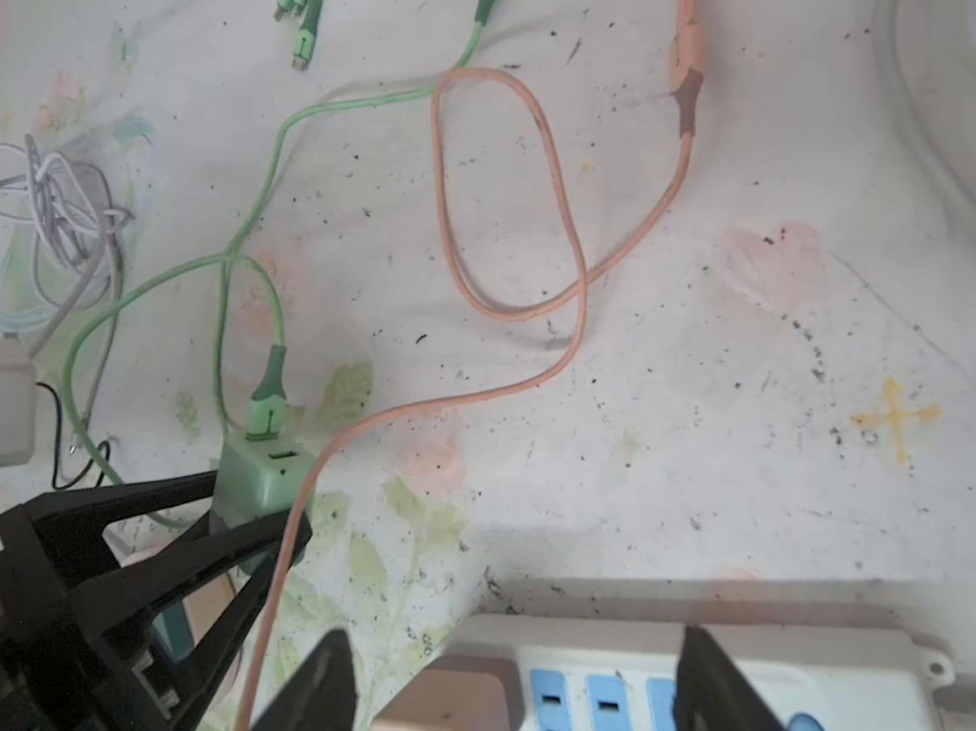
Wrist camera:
**Question:** Is the gripper's horizontal pixel coordinate smaller or larger than the white power strip seen at (860, 684)'s, when x is measured from the left edge of the camera image?
**Answer:** smaller

**Question:** Which way would a fan aimed from the white power strip seen at (860, 684) at the pink adapter seen at (448, 729) push the air, right or left as seen by the camera?
**Answer:** left

